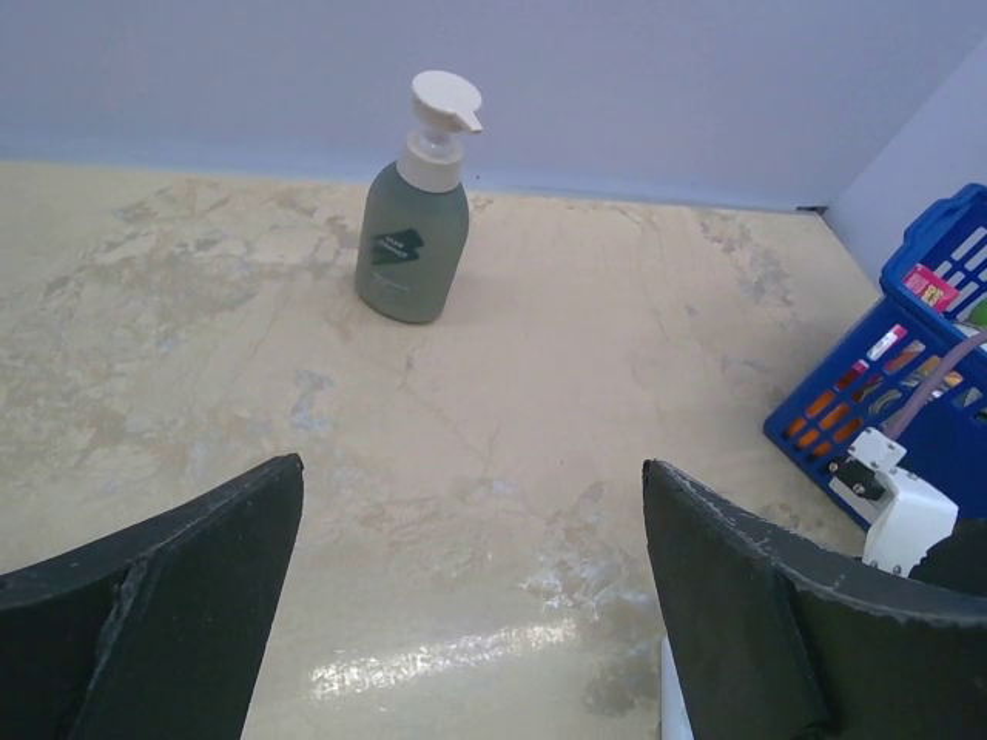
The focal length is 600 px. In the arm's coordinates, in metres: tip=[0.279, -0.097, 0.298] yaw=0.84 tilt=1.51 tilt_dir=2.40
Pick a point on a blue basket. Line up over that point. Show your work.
Blue basket: pixel (872, 370)
Spot straight below the gripper: (359, 695)
Gap right in the image ≈ 0.358 m
Gap up in the image ≈ 0.223 m
Image right, in the arm's axes = (cos(yaw), sin(yaw)) = (cos(0.84), sin(0.84)) = (0.667, 0.745)
Image up, in the arm's axes = (-sin(yaw), cos(yaw)) = (-0.745, 0.667)
Move = gap right × image right + gap up × image up = 0.358 × (0.667, 0.745) + 0.223 × (-0.745, 0.667) = (0.073, 0.415) m
New position = tip + move = (0.279, -0.097) + (0.073, 0.415) = (0.352, 0.318) m
Distance to move = √(0.073² + 0.415²) = 0.421 m
Lined up before moving (within 0.02 m)? 0.421 ≥ 0.02, so no
